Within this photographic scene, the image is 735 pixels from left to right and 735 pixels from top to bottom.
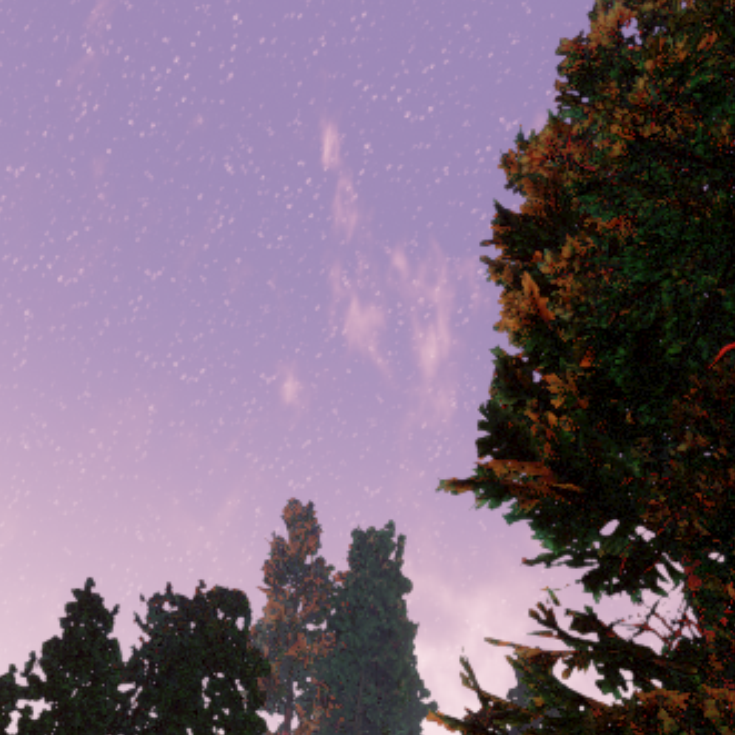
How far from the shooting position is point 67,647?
170 feet

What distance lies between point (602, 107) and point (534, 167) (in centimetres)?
945

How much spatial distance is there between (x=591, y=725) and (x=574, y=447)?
1879 cm

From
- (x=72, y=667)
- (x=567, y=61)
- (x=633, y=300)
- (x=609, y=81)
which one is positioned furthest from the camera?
(x=72, y=667)

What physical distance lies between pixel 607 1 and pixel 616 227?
19.9 m

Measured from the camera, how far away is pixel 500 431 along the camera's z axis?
126 ft

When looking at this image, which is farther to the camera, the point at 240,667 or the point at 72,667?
the point at 240,667

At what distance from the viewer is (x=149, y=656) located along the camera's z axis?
61.8 metres

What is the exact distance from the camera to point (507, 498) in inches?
1492

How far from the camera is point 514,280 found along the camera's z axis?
48727 mm

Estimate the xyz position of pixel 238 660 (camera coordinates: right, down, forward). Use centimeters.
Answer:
(-1126, 2532, 5884)

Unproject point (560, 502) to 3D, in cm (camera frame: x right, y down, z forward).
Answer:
(938, 693, 3704)

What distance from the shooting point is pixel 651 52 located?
26.3 m

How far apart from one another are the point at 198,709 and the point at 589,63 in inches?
2142

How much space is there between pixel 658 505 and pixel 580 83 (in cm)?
2575

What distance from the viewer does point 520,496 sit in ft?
121

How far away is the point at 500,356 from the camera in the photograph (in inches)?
1595

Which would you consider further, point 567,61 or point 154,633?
point 154,633

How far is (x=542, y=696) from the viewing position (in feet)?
102

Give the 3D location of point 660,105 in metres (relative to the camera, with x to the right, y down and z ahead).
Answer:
(10.79, -9.80, 29.40)

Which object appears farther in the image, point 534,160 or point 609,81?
point 609,81

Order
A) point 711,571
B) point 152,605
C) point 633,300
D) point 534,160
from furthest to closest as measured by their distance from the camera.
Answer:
point 152,605 → point 633,300 → point 534,160 → point 711,571

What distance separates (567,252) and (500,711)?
20344 mm
